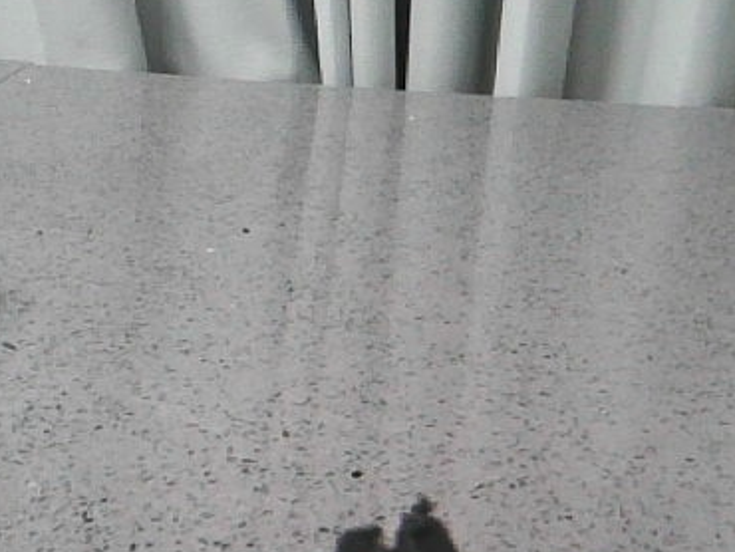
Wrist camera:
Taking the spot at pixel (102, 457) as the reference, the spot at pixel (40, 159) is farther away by 22.4 cm.
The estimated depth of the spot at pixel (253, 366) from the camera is 30.9 cm.
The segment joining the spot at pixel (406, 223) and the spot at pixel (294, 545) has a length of 22.0 cm.
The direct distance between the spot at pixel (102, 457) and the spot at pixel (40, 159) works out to 26.3 cm.
